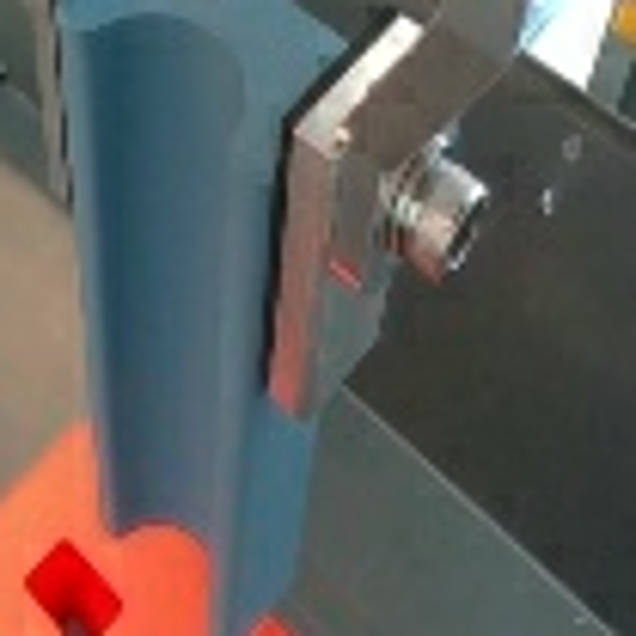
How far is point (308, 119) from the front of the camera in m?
0.114

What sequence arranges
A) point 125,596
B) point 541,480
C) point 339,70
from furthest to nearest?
point 541,480, point 125,596, point 339,70

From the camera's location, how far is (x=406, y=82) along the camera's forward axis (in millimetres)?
113

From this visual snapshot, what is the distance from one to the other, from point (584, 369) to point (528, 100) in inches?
3.45

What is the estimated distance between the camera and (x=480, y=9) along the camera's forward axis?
104 millimetres

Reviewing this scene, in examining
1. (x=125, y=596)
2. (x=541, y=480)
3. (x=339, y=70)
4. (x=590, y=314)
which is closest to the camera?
(x=339, y=70)

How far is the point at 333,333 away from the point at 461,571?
1.134ft

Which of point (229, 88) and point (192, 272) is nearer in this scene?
point (229, 88)

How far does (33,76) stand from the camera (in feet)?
1.859

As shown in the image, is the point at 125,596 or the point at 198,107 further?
the point at 125,596

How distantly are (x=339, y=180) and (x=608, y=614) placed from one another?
381 mm

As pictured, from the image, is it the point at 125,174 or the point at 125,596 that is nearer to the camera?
the point at 125,174

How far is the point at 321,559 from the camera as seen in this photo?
0.446 metres

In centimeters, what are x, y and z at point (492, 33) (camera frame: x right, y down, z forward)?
(1.7, -2.2, 10.5)

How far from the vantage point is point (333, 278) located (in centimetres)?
12.1

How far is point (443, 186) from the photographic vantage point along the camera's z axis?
0.369 feet

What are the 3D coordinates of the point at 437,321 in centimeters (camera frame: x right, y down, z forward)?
(5.2, 0.2, 44.7)

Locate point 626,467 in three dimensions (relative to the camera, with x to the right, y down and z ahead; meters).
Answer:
(0.124, 0.047, 0.413)

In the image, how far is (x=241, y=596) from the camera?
0.566ft

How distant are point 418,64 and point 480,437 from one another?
1.166 ft

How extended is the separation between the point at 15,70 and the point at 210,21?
486mm

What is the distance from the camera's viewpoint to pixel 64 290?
0.506 meters

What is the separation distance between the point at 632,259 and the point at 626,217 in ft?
0.044
